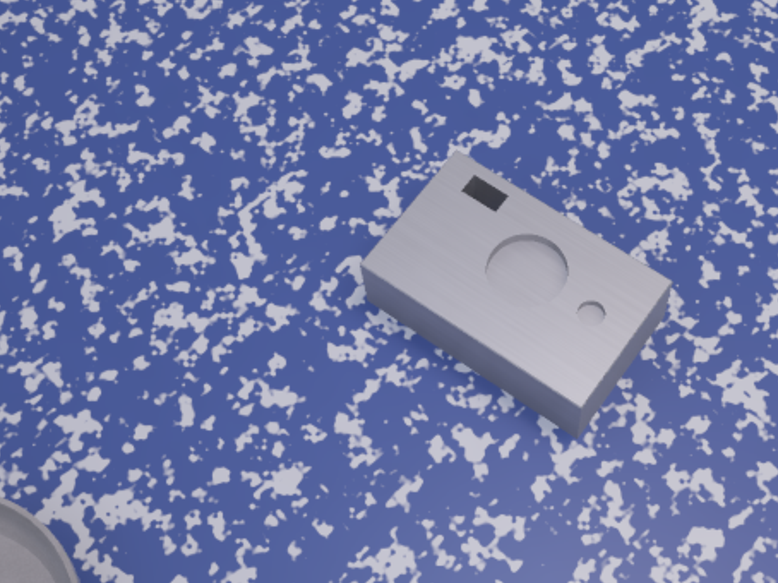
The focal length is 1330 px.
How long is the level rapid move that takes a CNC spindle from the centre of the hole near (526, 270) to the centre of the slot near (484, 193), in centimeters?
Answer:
around 3.8 centimeters
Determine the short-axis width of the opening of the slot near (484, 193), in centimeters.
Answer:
around 0.9 centimeters
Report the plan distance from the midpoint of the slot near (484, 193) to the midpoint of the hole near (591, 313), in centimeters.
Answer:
around 6.6 centimeters
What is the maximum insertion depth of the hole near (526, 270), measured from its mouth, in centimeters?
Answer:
around 0.6 centimeters
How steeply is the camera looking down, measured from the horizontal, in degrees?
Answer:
around 64°
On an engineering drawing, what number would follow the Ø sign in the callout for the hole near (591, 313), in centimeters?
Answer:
around 1.1 centimeters
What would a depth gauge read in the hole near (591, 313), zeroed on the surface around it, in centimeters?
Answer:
around 0.4 centimeters
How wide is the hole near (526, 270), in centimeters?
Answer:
around 3.2 centimeters
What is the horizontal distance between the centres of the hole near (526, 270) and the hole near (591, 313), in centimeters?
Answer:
around 3.0 centimeters
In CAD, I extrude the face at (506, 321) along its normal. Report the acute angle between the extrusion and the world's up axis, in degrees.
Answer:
around 0°
